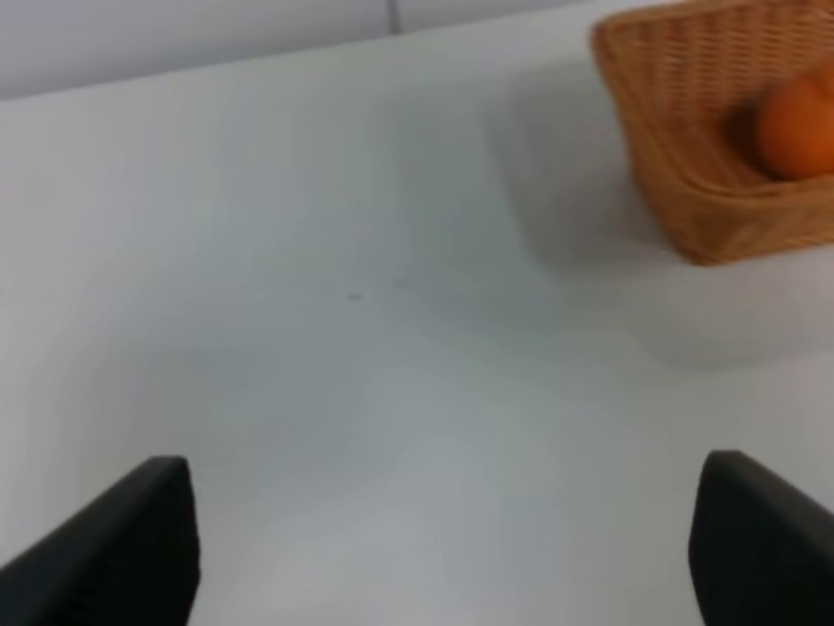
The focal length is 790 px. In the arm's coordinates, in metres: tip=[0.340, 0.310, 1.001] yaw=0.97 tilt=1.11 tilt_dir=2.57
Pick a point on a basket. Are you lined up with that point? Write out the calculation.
Basket: pixel (676, 171)
Going straight down, the gripper lands: below the picture
Offset right in the picture ≈ 0.124 m
Offset up in the picture ≈ 0.283 m
Picture right, in the arm's axes = (cos(yaw), sin(yaw)) = (cos(0.97), sin(0.97)) = (0.565, 0.825)
Picture up, in the arm's axes = (-sin(yaw), cos(yaw)) = (-0.825, 0.565)
Move = offset right × picture right + offset up × picture up = 0.124 × (0.565, 0.825) + 0.283 × (-0.825, 0.565) = (-0.163, 0.262) m
Goal = tip + move = (0.340, 0.310) + (-0.163, 0.262) = (0.177, 0.572) m
Length of the move = √((-0.163)² + 0.262²) = 0.309 m
Lined up (within 0.02 m)? 0.309 ≥ 0.02, so no
